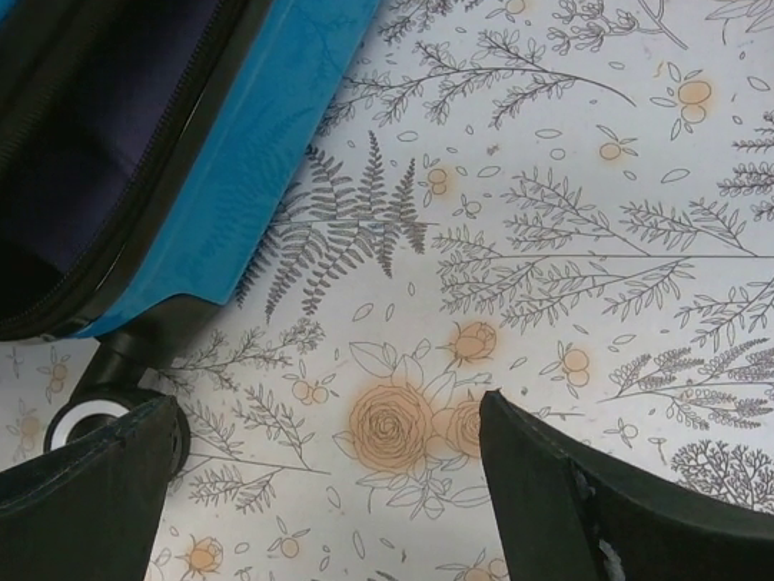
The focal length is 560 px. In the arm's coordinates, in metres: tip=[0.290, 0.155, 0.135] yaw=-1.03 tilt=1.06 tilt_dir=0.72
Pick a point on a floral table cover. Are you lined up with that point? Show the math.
Floral table cover: pixel (520, 203)
Spot straight below the gripper: (407, 421)
Error right in the picture: about 0.056 m
Error up in the picture: about 0.101 m
Picture right, in the arm's axes = (cos(yaw), sin(yaw)) = (cos(-1.03), sin(-1.03)) = (0.515, -0.857)
Picture up, in the arm's axes = (-sin(yaw), cos(yaw)) = (0.857, 0.515)
Move = error right * picture right + error up * picture up = 0.056 * (0.515, -0.857) + 0.101 * (0.857, 0.515) = (0.115, 0.004) m
Goal = tip + move = (0.290, 0.155) + (0.115, 0.004) = (0.405, 0.159) m
Length of the move = sqrt(0.115^2 + 0.004^2) = 0.115 m
Lined up (within 0.02 m)? 0.115 >= 0.02, so no
